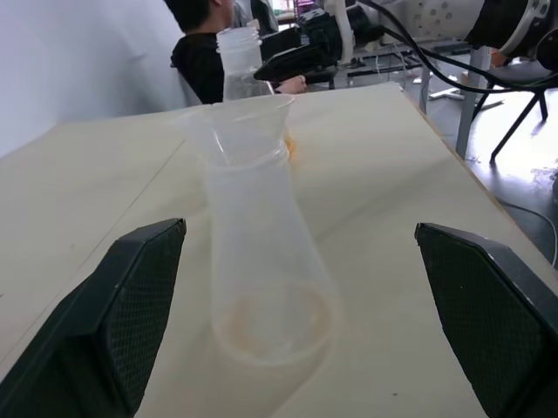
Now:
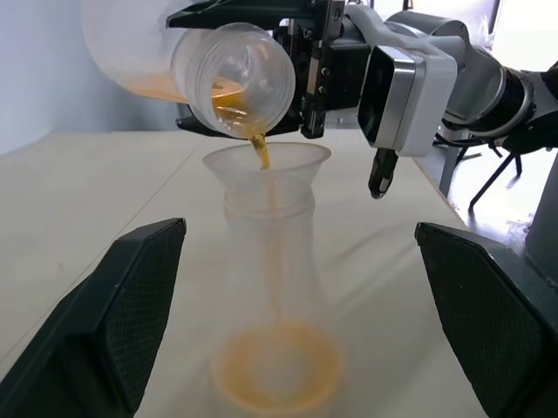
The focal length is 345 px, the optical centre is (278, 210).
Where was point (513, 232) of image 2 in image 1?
[538, 180]
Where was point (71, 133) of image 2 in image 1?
[78, 122]
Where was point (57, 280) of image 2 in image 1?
[70, 261]
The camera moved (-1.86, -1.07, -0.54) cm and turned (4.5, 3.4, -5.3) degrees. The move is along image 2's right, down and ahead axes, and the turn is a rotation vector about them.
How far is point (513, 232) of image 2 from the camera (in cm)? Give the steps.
Same point in image 1: (538, 180)
Lens distortion: small
Without the rotation = (538, 180) rotated by (-4.5, -3.4, 5.3) degrees = (507, 230)
Shift in x = 507 − 513 = -6 px, too small to triangulate
Depth ≈ 129.9 cm
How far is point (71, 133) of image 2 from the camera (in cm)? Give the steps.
Same point in image 1: (78, 122)
Lens distortion: small
Without the rotation = (78, 122) rotated by (-4.5, -3.4, 5.3) degrees = (62, 128)
Shift in x = 62 − 71 = -9 px, too small to triangulate
Depth ≈ 80.0 cm
